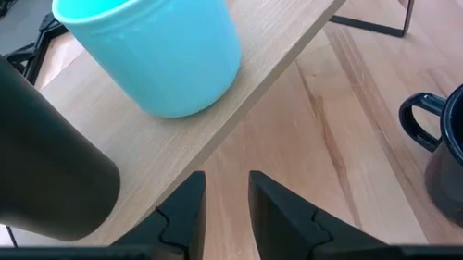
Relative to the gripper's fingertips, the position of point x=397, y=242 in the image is lower.
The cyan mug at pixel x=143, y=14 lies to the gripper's left.
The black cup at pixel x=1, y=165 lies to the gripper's left.
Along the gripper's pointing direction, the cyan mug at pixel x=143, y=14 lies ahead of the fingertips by 42 mm.
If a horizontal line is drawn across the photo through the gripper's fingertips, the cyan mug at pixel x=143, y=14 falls above it.
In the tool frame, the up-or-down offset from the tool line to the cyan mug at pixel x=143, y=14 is 60 mm up.
